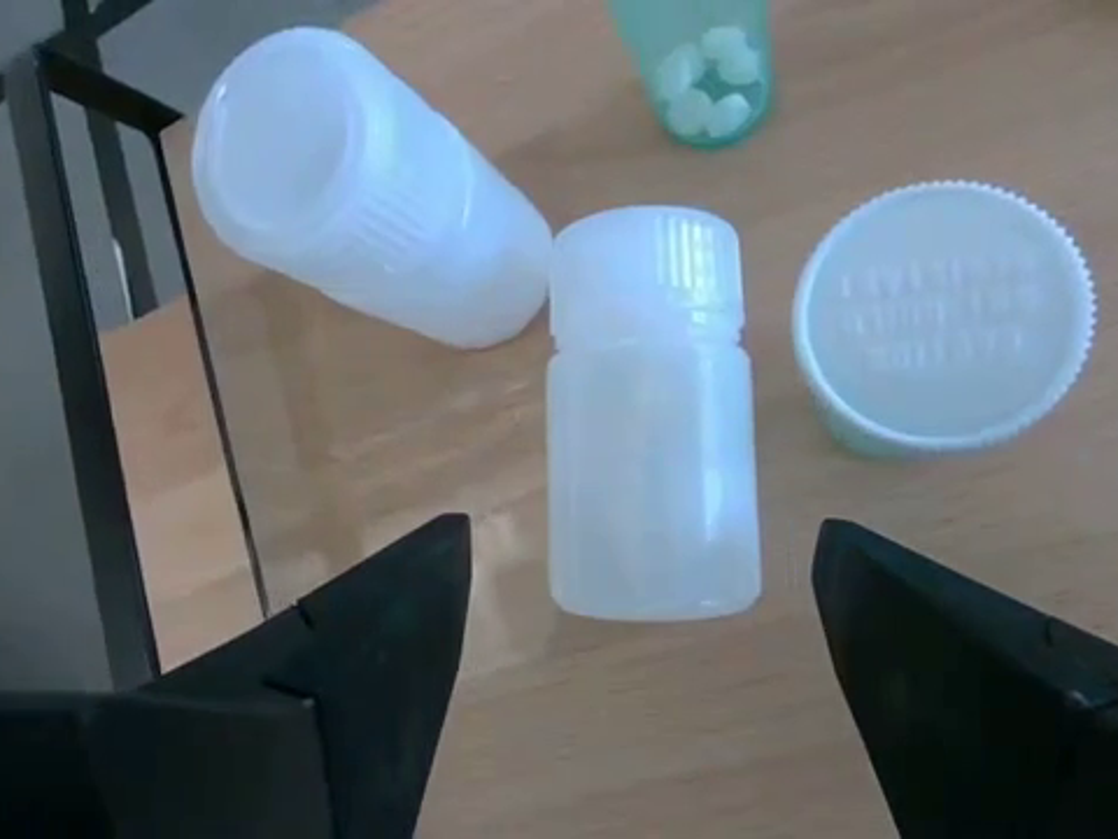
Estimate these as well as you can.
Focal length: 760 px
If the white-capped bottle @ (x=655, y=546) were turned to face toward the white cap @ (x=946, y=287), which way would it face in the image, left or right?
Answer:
Right.
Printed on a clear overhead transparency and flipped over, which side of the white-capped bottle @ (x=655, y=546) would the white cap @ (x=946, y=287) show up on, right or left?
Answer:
Left.
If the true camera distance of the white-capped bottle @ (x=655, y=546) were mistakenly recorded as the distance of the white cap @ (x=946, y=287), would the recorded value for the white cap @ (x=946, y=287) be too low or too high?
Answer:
Too high.
